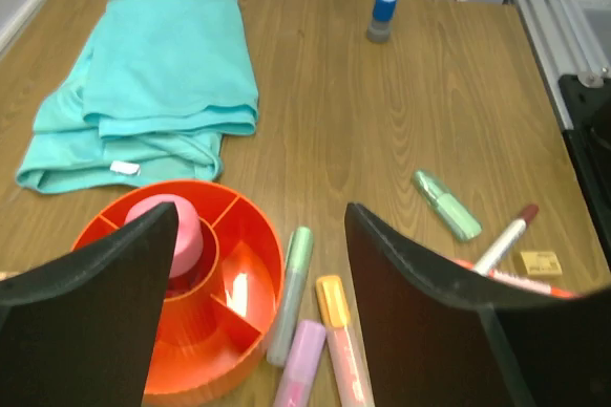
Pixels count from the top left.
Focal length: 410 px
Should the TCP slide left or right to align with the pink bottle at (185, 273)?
left
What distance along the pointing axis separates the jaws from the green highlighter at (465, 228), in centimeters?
11.8 centimeters
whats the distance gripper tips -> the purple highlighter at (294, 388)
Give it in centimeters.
21.7 centimeters
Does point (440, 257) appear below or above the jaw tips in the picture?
below
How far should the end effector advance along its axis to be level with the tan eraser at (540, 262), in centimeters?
8.5 centimeters
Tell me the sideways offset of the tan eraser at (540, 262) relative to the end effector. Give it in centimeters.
24.5 centimeters to the right
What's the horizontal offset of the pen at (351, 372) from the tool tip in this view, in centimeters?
6.2 centimeters to the right
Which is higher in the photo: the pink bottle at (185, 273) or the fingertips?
the fingertips
